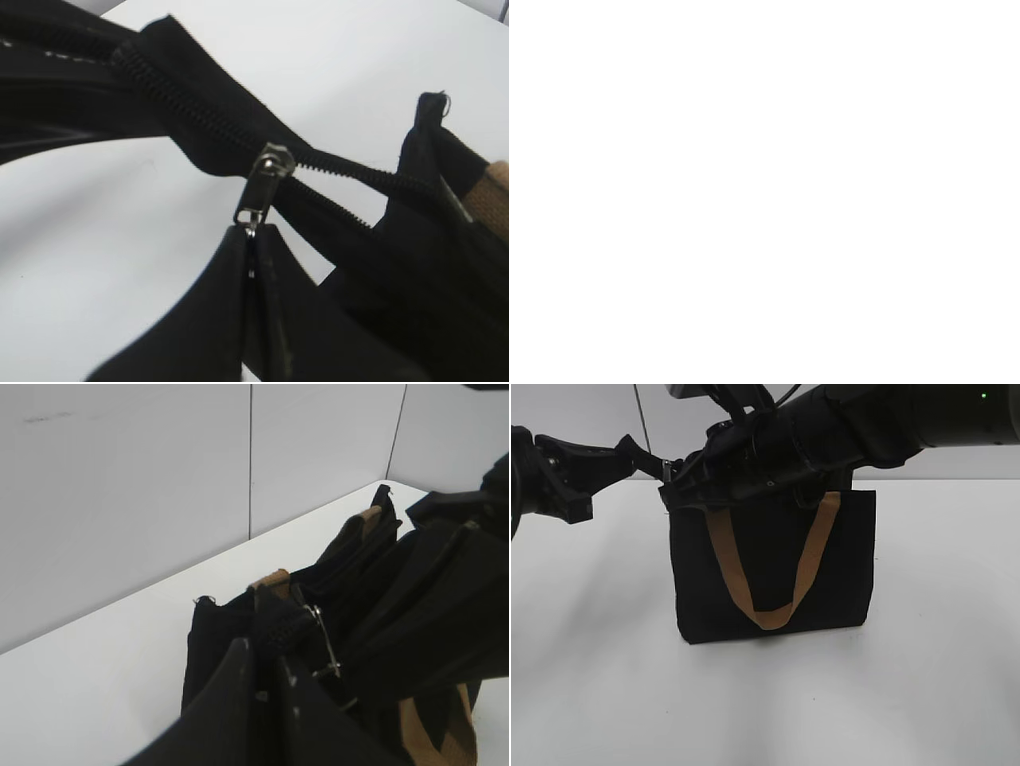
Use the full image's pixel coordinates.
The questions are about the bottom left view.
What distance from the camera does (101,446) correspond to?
40.4 centimetres

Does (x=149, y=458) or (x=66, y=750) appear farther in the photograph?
(x=149, y=458)

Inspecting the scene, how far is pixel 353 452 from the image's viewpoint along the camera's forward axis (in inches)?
28.26

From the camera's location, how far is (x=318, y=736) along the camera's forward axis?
0.229ft

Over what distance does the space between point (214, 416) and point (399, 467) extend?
0.48 metres

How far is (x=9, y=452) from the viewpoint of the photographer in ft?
1.15

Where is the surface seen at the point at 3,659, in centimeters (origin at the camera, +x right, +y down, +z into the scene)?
(-26.7, 10.0, 41.5)

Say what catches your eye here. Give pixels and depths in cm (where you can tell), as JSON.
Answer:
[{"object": "zipper", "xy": [327, 637]}, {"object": "grey wall", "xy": [119, 488], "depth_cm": 43.8}]

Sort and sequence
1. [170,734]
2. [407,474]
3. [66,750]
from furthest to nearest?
[407,474]
[66,750]
[170,734]

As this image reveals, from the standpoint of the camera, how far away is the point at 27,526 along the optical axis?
1.282ft

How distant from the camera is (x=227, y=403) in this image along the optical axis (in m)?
0.48

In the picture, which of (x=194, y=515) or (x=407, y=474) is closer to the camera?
(x=194, y=515)

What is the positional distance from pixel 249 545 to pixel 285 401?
21.1cm

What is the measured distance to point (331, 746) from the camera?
6.6cm

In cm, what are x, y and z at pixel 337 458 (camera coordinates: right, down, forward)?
(14.3, -18.7, 69.3)

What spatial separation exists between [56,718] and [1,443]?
9.83 inches

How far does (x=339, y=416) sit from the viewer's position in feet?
2.12

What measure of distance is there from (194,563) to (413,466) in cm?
50.4
